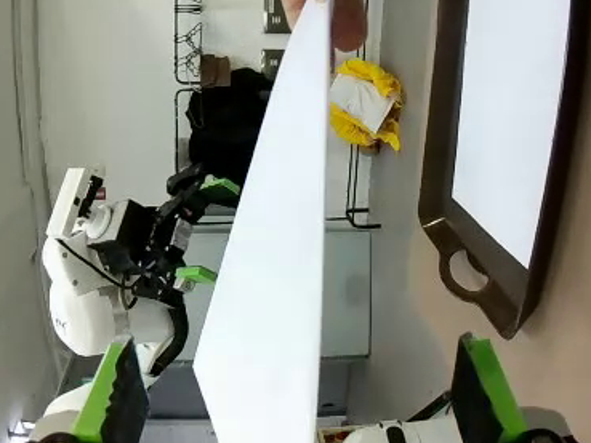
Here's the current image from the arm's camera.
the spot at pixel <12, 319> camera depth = 11.8 ft
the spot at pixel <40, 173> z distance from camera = 13.6 ft
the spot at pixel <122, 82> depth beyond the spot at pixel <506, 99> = 11.3 ft
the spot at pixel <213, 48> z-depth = 12.9 ft
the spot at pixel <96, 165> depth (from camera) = 13.8 ft
